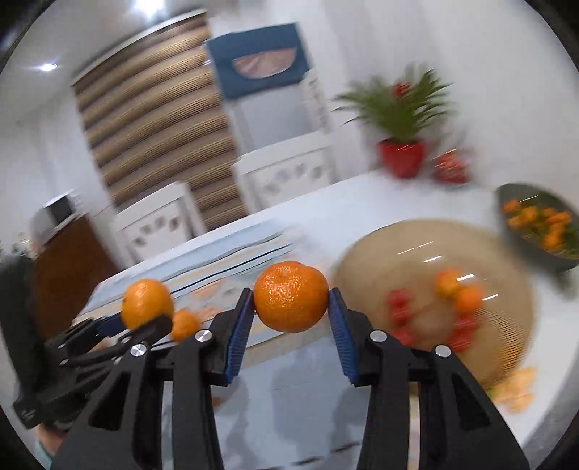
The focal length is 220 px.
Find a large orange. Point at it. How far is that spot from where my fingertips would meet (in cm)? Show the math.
Where the fingertips would meet: at (291, 300), depth ≈ 12.9 cm
Large orange: at (290, 293), depth ≈ 11.3 cm
Forward = object depth - fingertip depth = 11.3 - 12.9 = -1.6 cm
Right of the fingertips ≈ -0.1 cm
Down from the fingertips ≈ -0.9 cm
Distance = √(forward² + right² + down²) = √((-1.6)² + (-0.1)² + (-0.9)²) = 1.8 cm
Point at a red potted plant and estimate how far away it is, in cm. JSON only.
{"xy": [407, 106], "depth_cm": 47.1}
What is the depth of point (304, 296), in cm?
11.3
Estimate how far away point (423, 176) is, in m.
0.60
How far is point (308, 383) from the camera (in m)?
0.21
